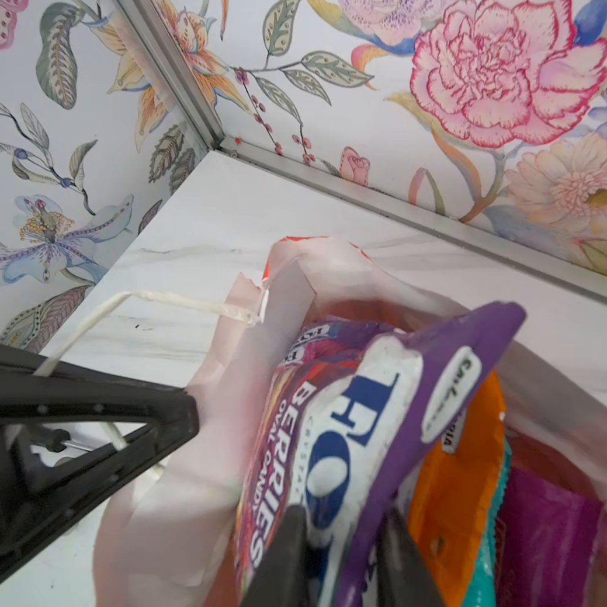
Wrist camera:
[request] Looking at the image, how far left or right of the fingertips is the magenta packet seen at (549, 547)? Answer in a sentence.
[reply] To line the gripper up with the magenta packet seen at (549, 547), it needs to move 9.7 cm to the right.
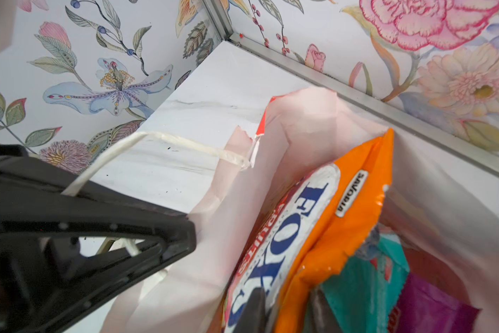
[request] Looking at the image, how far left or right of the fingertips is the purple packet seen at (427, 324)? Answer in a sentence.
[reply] To line the gripper up with the purple packet seen at (427, 324), it needs to move 9.4 cm to the right.
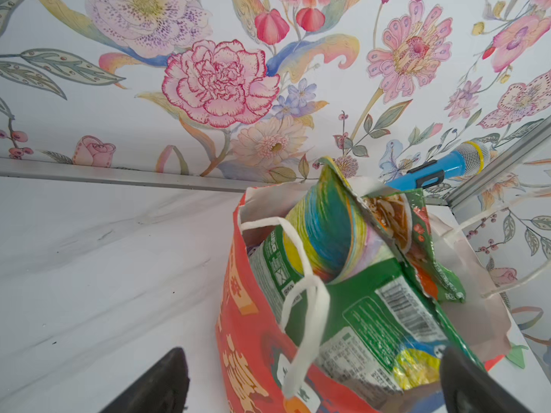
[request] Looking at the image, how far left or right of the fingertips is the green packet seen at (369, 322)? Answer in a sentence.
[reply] To line the gripper up with the green packet seen at (369, 322), it needs to move 3.1 cm to the right.
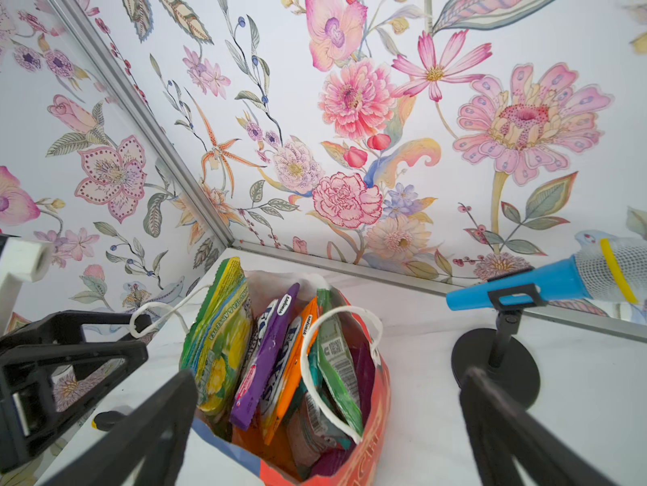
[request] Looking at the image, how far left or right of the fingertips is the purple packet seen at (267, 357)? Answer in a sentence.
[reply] To line the gripper up with the purple packet seen at (267, 357), it needs to move 5.5 cm to the left.
